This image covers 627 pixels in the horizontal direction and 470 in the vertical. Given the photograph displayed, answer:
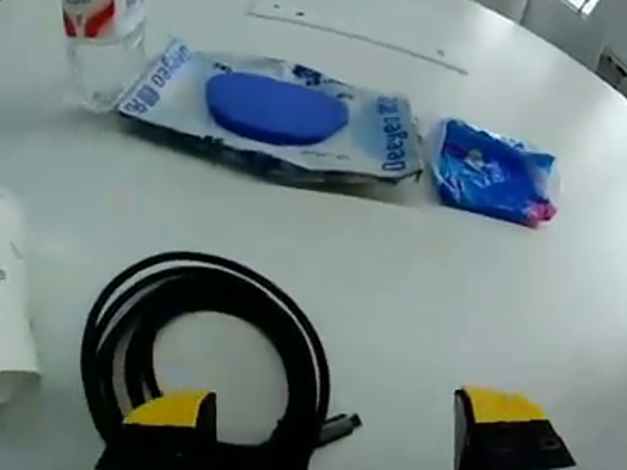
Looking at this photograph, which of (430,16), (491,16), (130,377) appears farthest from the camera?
(491,16)

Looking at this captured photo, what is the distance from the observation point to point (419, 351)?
0.592 ft

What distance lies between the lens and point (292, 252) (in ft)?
0.646

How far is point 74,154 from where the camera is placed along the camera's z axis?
0.645 ft

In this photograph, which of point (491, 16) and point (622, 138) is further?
point (491, 16)

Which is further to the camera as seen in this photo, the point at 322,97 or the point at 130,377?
the point at 322,97

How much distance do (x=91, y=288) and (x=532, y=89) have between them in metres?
0.630

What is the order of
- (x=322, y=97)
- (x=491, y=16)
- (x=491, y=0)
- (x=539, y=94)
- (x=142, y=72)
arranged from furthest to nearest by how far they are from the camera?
(x=491, y=0) → (x=491, y=16) → (x=539, y=94) → (x=322, y=97) → (x=142, y=72)

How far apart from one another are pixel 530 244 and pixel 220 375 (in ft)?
0.812

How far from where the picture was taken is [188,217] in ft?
0.633

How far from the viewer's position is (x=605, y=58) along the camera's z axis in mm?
1390

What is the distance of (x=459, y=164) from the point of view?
26.8cm

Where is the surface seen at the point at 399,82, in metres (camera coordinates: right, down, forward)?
(0.087, -0.158, 0.342)

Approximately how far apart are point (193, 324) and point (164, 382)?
0.032m

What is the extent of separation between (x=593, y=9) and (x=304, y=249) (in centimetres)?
341.2

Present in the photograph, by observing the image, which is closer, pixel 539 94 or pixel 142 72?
pixel 142 72

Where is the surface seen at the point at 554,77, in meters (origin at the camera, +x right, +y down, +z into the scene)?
(0.512, -0.342, 0.591)

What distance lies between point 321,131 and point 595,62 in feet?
5.200

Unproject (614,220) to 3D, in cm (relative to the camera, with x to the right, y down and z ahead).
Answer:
(36.8, -1.8, 32.8)

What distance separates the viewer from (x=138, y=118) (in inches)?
8.25

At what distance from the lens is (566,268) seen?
25.1 centimetres

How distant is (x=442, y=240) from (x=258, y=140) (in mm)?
139

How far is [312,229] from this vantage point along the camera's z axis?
0.686ft
